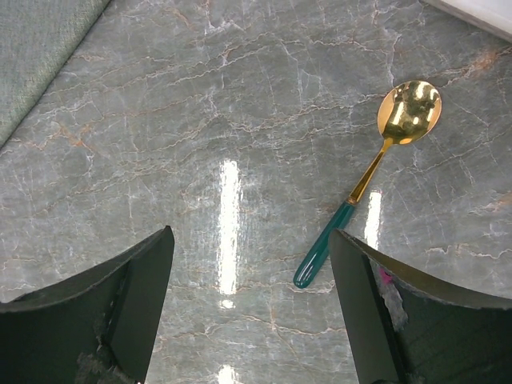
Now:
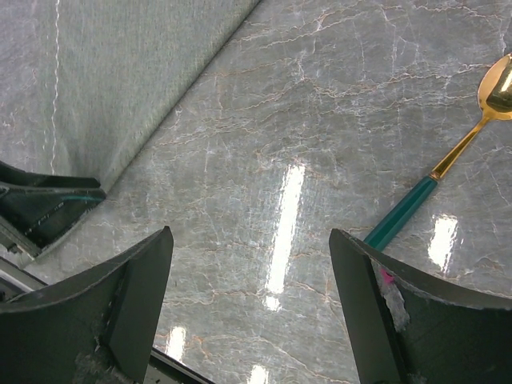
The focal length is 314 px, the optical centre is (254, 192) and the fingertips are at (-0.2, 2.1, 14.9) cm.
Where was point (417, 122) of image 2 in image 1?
[329, 150]
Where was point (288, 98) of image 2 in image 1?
[205, 135]
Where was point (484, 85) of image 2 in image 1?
[381, 114]
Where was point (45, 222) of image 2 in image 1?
out of view
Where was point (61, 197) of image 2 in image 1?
out of view
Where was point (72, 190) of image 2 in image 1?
out of view
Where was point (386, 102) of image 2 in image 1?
[299, 133]
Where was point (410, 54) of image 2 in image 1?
[315, 87]
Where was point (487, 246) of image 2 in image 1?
[403, 257]
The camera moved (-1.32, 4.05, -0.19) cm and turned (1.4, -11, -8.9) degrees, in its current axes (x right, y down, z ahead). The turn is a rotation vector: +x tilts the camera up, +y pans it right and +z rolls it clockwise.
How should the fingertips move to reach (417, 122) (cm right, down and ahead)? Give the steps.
In image 1: (329, 150)
Lens distortion: small
Corrected for the turn = (329, 150) rotated by (-1.4, 11, 8.9) degrees = (402, 173)
Shift in y = 173 − 122 = 51 px
Pixels from centre = 173 − 192 = -19 px
Depth = (focal length × move down − pixels from centre × move ahead) ÷ shift = (314 × 4.05 − (-19) × (-0.19)) ÷ 51 = (1271.7 − 3.61) ÷ 51 = 1268.09 ÷ 51 = 24.9 cm
Right of the camera ≈ 13.0 cm
Down from the camera ≈ -5.7 cm
Offset = (right, down, depth) − fingertips = (13.0, -5.7, 24.9) − (-0.2, 2.1, 14.9) = (13.2, -7.8, 10.0) cm
Between the fingers? no
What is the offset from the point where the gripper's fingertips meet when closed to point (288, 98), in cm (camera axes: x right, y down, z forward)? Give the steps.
In image 1: (205, 135)
Lens distortion: small
Corrected for the turn = (205, 135) rotated by (-1.4, 11, 8.9) degrees = (274, 141)
Shift in y = 141 − 98 = 43 px
Pixels from centre = 141 − 192 = -51 px
Depth = (focal length × move down − pixels from centre × move ahead) ÷ shift = (314 × 4.05 − (-51) × (-0.19)) ÷ 43 = (1271.7 − 9.69) ÷ 43 = 1262.01 ÷ 43 = 29.3 cm
Right of the camera = (x − centre x) × depth ÷ focal length = (288 − 254) × 29.3 ÷ 314 = 3.2 cm
Down from the camera = (y − centre y) × depth ÷ focal length = (98 − 192) × 29.3 ÷ 314 = -8.8 cm
Offset = (right, down, depth) − fingertips = (3.2, -8.8, 29.3) − (-0.2, 2.1, 14.9) = (3.4, -10.9, 14.4) cm
Between the fingers? no
